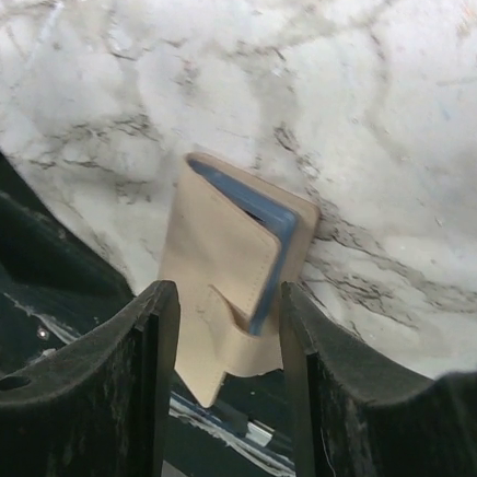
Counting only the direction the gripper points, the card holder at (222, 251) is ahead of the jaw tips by 0.051 meters.
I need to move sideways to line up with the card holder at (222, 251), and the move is 0.004 meters to the left.
